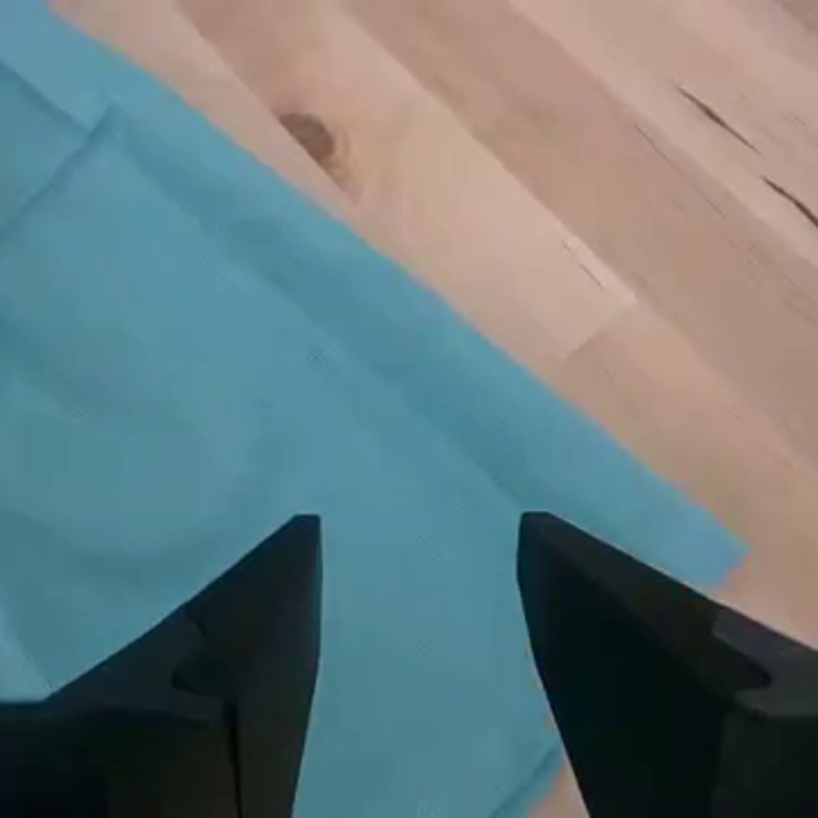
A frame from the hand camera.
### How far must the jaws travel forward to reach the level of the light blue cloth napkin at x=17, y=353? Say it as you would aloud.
Twelve centimetres.

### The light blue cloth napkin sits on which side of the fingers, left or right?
Left.

